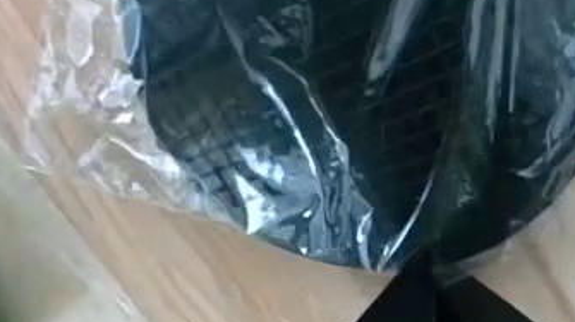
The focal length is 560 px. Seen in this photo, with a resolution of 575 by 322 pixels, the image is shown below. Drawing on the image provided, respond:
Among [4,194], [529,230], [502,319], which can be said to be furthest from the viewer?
[4,194]

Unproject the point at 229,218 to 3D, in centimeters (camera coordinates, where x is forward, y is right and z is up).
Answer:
(10.4, -1.0, -1.1)

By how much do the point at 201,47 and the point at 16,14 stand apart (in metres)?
0.04

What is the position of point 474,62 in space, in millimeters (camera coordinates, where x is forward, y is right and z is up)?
(87, 30, 16)

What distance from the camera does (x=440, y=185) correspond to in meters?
0.09

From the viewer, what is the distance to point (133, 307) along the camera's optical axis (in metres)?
0.12

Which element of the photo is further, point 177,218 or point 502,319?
point 177,218

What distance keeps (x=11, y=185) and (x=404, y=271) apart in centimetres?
7.9

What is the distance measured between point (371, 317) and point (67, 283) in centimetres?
7.4

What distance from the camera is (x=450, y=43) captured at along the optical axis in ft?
0.29

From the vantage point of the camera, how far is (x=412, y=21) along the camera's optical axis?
8.8 cm

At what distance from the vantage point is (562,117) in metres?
0.09

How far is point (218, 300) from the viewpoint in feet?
0.38

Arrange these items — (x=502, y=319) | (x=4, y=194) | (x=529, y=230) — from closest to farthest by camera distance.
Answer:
(x=502, y=319) → (x=529, y=230) → (x=4, y=194)

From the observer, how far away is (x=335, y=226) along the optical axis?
0.323ft

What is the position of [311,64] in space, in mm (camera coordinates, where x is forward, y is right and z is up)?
(94, 4, 16)

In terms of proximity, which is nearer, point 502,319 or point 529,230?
point 502,319

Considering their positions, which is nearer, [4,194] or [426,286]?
[426,286]

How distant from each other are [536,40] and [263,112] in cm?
4.7

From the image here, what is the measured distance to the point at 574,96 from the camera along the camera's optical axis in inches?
3.35

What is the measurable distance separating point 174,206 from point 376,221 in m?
0.04

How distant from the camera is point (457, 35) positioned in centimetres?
8.6

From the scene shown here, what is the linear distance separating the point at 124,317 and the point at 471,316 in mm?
77
